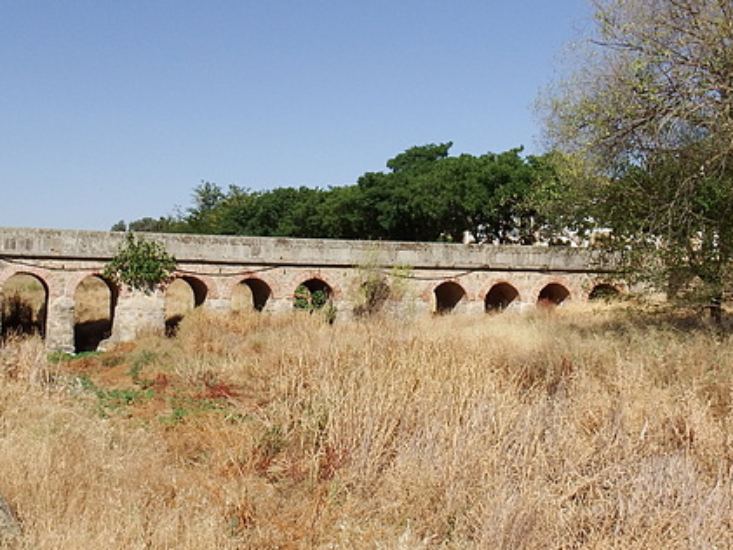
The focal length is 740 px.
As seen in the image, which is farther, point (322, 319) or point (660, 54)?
point (322, 319)

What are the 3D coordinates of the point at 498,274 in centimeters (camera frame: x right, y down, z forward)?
(392, 5, 2262)

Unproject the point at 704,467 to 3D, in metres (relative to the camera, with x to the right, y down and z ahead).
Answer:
(2.22, 1.28, 4.93)

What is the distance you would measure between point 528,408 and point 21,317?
728 inches

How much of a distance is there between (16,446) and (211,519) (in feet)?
7.22

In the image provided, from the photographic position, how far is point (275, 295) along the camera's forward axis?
20340 millimetres

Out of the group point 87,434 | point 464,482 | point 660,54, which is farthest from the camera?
point 660,54

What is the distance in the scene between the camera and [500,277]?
22625mm

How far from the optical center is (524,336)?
13335mm

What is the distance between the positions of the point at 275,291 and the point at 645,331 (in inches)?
405

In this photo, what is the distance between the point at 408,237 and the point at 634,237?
858 inches

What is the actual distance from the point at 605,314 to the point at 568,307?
3.50 metres

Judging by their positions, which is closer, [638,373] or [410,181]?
[638,373]

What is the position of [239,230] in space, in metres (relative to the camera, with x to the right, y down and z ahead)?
(-7.77, -2.58, 45.44)

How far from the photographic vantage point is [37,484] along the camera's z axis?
4743 mm

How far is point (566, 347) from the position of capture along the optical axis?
9.78 meters

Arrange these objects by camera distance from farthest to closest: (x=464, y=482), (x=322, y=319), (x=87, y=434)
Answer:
(x=322, y=319) > (x=87, y=434) > (x=464, y=482)

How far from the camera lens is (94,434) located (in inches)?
244

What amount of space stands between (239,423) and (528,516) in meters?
3.19

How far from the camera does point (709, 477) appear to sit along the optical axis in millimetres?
4757

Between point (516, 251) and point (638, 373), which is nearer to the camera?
point (638, 373)

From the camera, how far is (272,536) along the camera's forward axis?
4353mm

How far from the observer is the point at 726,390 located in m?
6.57
